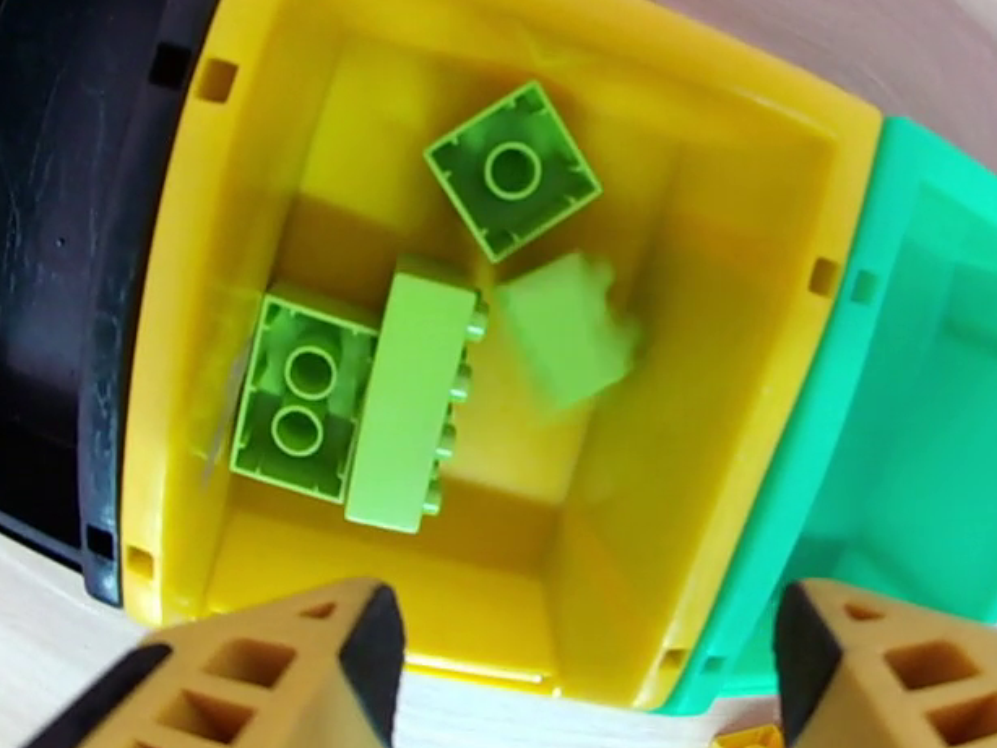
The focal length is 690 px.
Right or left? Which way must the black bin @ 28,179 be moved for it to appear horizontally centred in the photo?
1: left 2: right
2: right
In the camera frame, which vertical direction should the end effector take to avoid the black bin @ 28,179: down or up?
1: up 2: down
2: down
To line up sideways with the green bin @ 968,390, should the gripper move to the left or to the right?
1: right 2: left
1: right
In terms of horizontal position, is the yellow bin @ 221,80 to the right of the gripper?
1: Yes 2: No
2: No
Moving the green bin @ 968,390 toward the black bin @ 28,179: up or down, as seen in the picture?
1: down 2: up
2: up
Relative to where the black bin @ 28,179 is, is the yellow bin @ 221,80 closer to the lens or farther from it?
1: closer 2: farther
1: closer
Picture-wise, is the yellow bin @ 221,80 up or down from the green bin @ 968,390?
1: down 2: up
2: up
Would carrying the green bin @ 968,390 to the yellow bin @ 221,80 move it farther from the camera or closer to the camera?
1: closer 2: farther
1: closer
